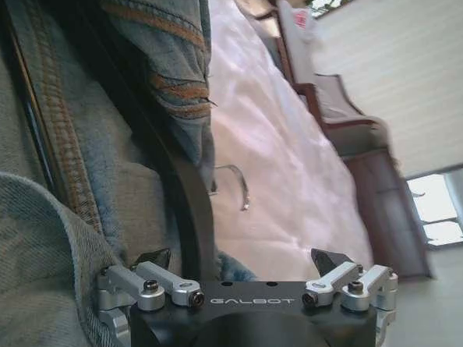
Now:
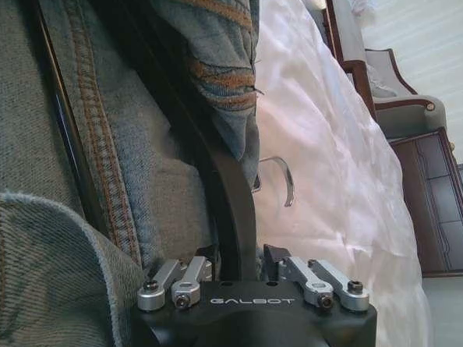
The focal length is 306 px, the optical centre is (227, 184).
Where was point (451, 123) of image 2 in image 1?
[394, 141]
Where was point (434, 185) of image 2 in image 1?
[383, 197]
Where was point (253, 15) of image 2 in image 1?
[205, 36]
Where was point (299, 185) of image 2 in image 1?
[255, 191]
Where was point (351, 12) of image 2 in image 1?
[301, 40]
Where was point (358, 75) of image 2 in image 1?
[309, 97]
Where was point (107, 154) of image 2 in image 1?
[73, 156]
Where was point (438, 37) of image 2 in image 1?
[378, 65]
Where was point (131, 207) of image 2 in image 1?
[96, 203]
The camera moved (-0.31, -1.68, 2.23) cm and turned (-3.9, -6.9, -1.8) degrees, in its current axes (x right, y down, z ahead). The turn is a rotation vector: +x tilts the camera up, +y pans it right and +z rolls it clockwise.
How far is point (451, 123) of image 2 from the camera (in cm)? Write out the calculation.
Same point in image 1: (394, 141)
Lens distortion: small
With the camera's turn undone = (394, 141) rotated by (3.9, 6.9, 1.8) degrees = (450, 122)
Parallax in x = 450 - 451 = -1 px, too small to triangulate
Depth by eye ~ 286.0 cm
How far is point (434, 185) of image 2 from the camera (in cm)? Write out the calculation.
Same point in image 1: (383, 197)
Lens distortion: small
With the camera's turn undone = (383, 197) rotated by (3.9, 6.9, 1.8) degrees = (432, 182)
Parallax in y = 182 - 185 = -3 px, too small to triangulate
Depth by eye ~ 245.1 cm
